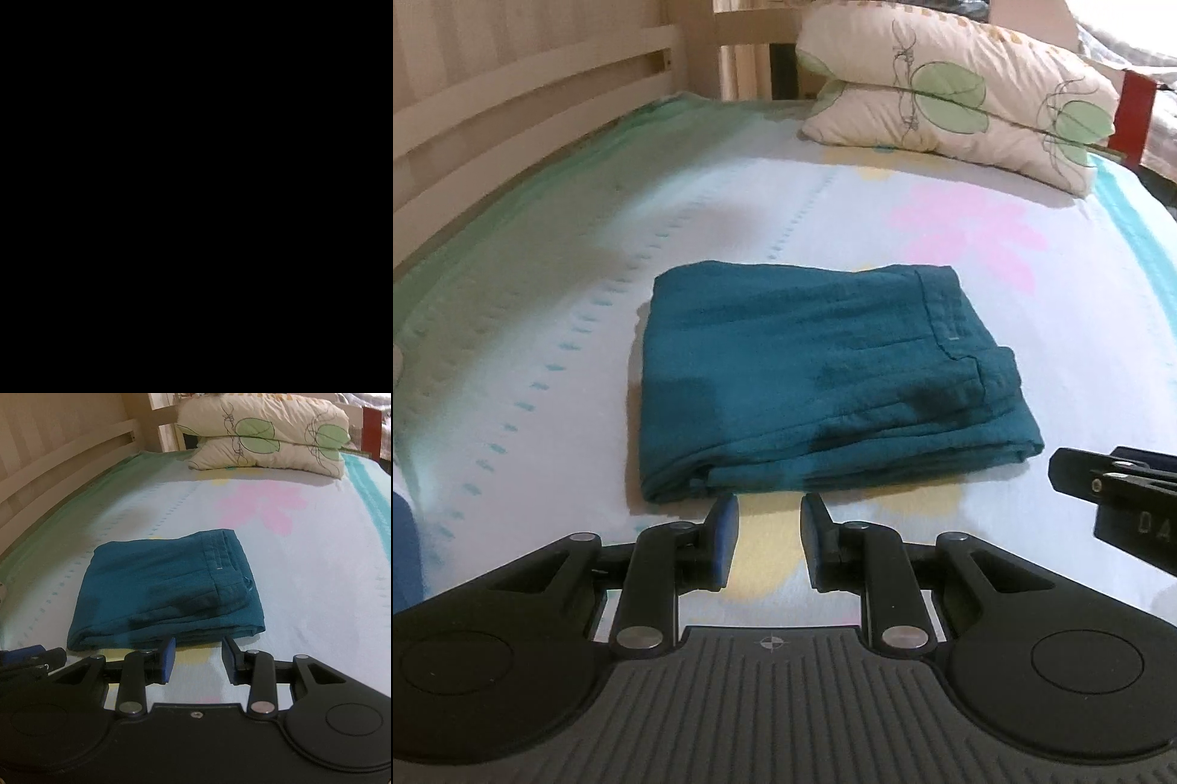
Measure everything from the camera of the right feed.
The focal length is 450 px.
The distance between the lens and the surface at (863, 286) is 35.8 cm.
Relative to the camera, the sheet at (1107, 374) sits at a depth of 34.4 cm.
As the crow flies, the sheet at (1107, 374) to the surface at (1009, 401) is 15.5 cm.
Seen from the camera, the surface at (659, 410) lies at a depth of 29.8 cm.
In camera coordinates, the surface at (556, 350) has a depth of 37.2 cm.
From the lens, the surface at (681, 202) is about 57.0 cm away.
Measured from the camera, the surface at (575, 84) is 72.4 cm away.
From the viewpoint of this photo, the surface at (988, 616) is 6.2 cm away.
